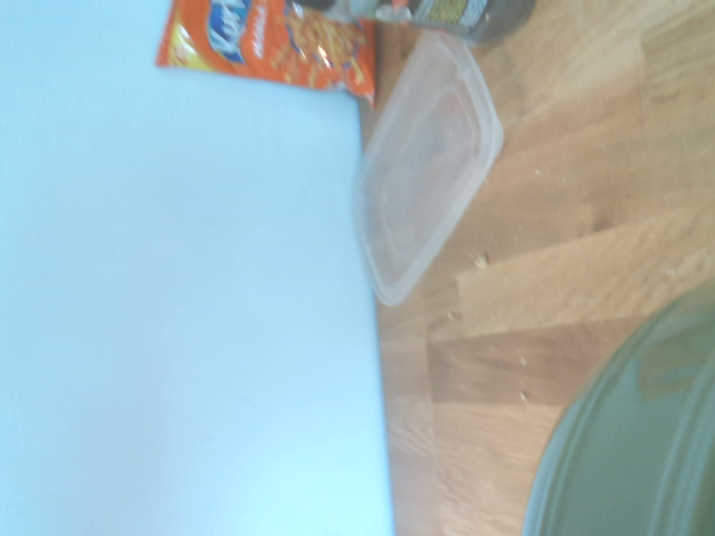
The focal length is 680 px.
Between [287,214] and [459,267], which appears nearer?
[459,267]

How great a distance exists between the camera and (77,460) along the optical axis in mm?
524

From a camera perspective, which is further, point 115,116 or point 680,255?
point 115,116

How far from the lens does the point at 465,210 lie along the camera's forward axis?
0.496 metres

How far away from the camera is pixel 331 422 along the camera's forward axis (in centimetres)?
61.2

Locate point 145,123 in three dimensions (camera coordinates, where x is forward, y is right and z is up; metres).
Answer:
(0.593, -0.185, 0.121)

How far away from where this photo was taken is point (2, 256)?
0.528m

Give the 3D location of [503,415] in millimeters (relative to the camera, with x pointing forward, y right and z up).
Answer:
(464, 98, -105)

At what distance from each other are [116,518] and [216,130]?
0.337 m

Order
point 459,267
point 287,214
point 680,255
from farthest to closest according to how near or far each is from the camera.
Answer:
1. point 287,214
2. point 459,267
3. point 680,255

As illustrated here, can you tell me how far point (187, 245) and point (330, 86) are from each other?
20.2 centimetres

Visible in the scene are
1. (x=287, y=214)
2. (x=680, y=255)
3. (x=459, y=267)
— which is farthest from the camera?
(x=287, y=214)

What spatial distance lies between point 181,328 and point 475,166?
0.916 feet

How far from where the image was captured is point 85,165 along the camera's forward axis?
56.5cm

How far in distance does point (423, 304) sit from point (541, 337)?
0.454 ft

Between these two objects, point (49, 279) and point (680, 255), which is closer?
point (680, 255)

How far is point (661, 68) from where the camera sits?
34.1cm

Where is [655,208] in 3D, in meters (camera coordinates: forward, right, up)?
(0.348, 0.151, 0.028)

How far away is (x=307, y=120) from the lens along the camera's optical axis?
66.3 cm

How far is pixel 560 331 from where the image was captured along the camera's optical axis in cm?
41.3

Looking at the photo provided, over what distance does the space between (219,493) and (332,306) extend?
188mm

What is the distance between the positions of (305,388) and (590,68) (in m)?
0.363

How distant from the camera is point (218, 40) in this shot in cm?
60.3
